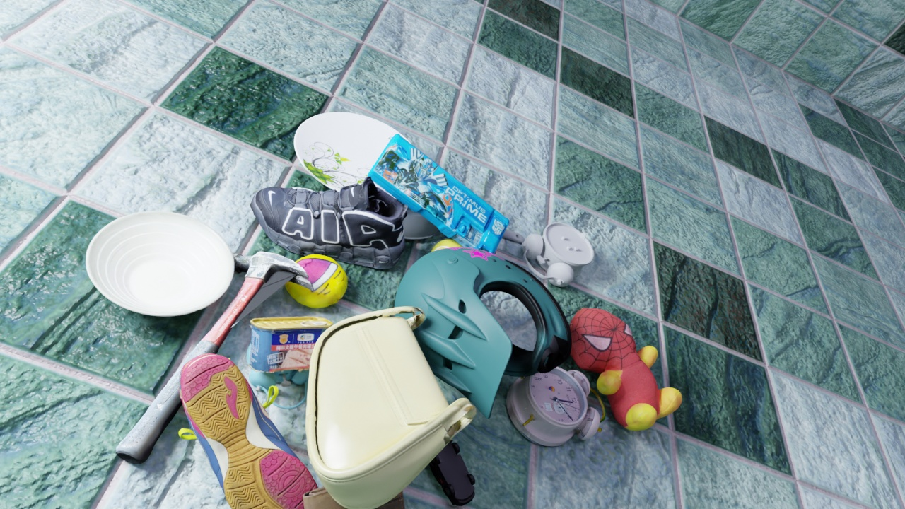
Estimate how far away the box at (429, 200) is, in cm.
109.1
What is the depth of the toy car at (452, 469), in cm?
85.0
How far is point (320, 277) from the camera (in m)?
0.946
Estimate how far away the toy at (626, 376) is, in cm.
105.8
